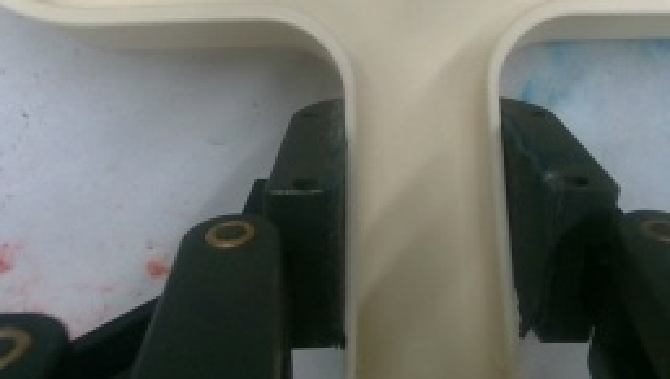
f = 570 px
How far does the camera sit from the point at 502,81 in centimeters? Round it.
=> about 11cm
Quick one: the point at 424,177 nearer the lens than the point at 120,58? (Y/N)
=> Y
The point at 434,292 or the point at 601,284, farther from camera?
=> the point at 434,292
